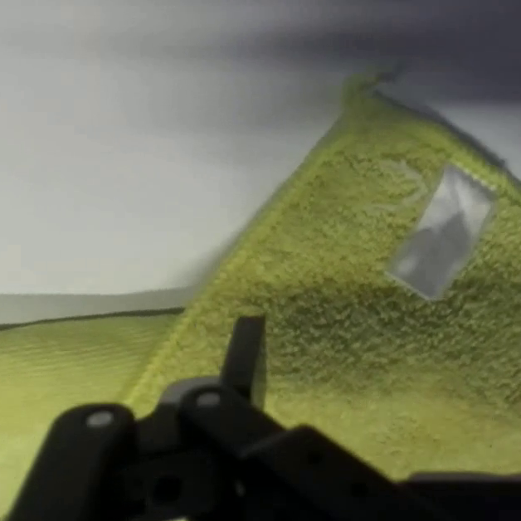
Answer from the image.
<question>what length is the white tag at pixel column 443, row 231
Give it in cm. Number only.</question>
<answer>3.9</answer>
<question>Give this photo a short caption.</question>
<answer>Black gripper over a yellow-green cloth</answer>
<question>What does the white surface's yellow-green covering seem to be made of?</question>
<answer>Soft, fluffy fabric, perhaps microfiber</answer>
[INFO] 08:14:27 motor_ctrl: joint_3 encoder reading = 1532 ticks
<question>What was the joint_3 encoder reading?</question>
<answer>1532 ticks</answer>
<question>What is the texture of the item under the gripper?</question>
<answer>It has a fuzzy, looped pile on one part and a smoother, finely ribbed look on another.</answer>
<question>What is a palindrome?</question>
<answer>A palindrome is a word or phrase that reads the same forwards and backwards, such as "level".</answer>
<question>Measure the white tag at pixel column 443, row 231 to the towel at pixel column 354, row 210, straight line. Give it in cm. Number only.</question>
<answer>2.7</answer>
